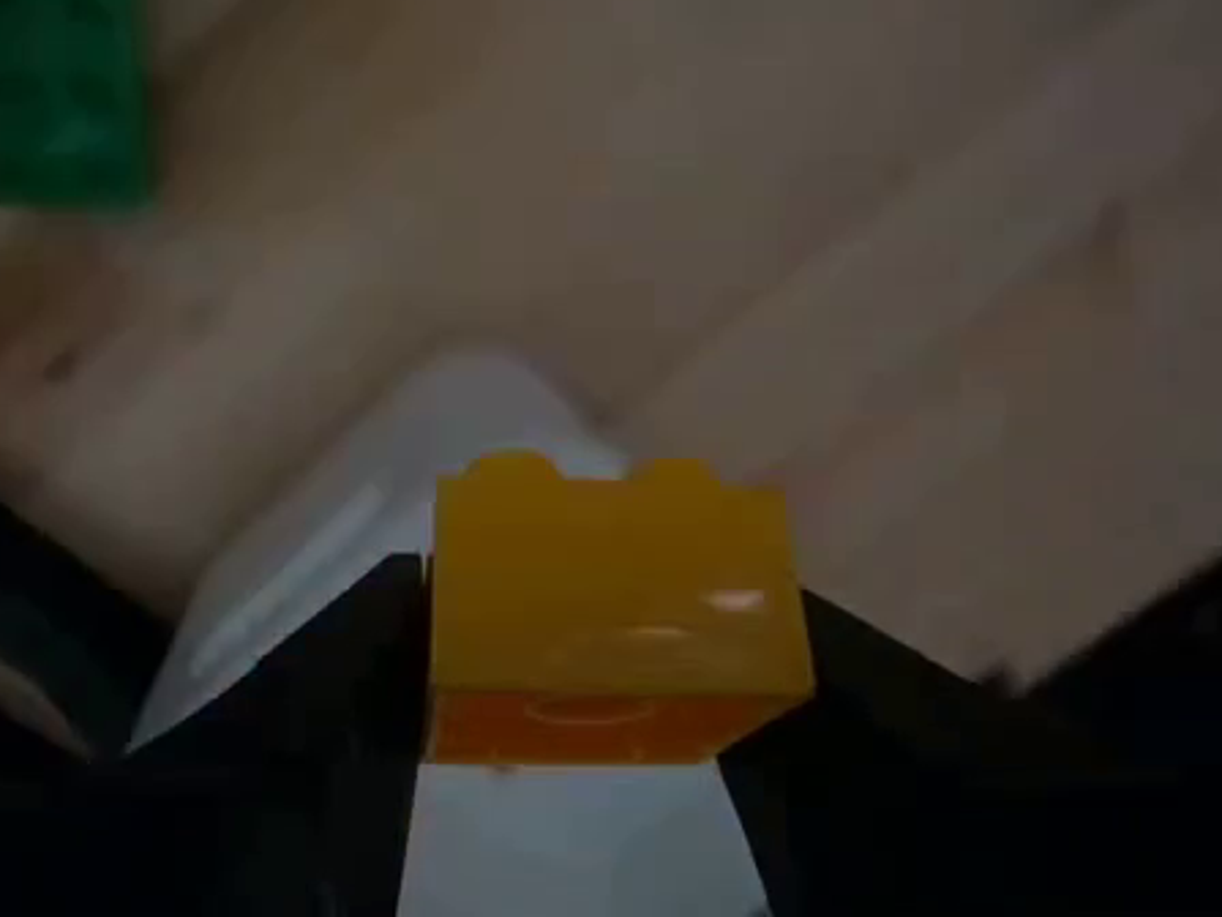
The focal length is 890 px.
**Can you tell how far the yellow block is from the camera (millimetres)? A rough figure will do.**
Approximately 75 mm.

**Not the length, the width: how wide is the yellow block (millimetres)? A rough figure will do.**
Approximately 31 mm.

